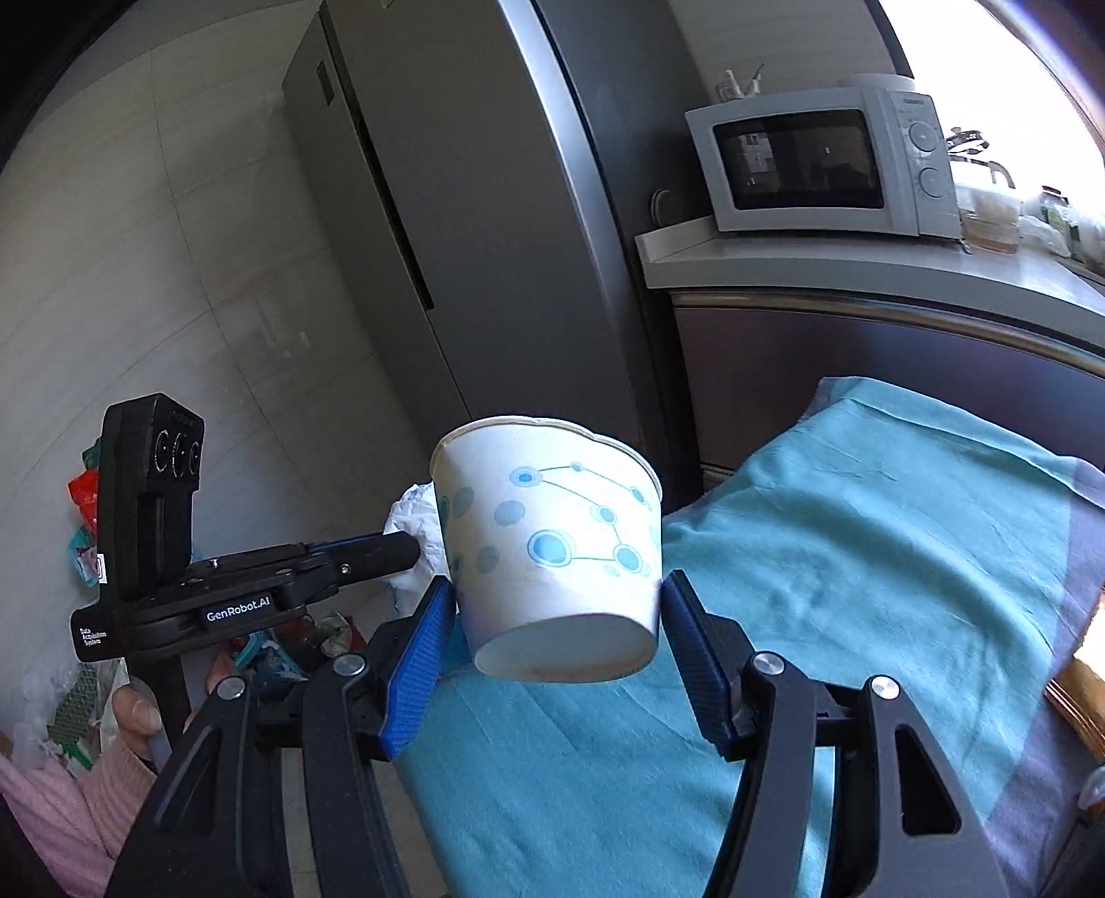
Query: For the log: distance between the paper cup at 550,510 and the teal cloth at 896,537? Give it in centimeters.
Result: I'd say 20.1 centimeters.
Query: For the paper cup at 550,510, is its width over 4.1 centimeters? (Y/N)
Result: Y
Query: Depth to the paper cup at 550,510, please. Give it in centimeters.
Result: Roughly 11.2 centimeters.
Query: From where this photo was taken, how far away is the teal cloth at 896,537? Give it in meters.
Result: Looks like 0.177 meters.
